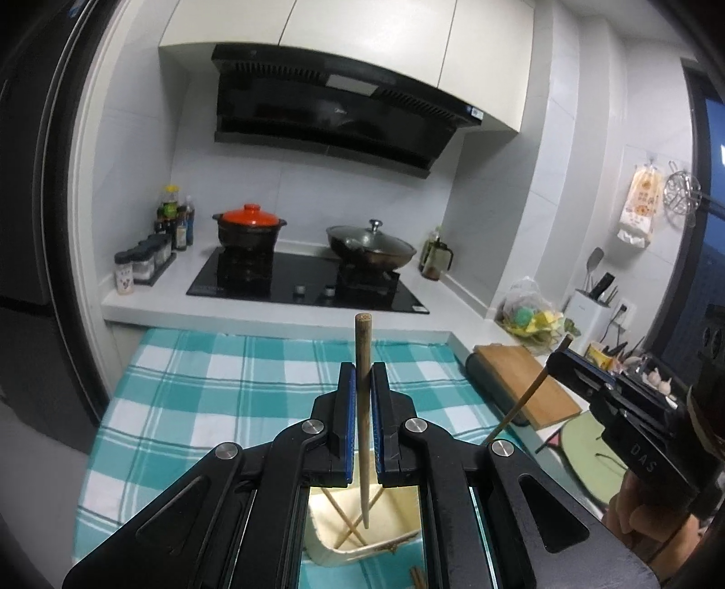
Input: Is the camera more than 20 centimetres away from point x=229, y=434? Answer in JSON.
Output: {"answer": true}
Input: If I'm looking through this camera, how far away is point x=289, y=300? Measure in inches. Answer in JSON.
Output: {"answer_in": 30.6}
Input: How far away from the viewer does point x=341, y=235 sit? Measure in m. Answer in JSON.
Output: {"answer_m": 0.917}
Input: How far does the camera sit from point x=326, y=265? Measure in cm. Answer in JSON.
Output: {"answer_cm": 110.7}
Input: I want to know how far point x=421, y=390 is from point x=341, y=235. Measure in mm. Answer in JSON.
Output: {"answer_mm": 555}
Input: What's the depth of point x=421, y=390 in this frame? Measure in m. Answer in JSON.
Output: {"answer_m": 0.642}
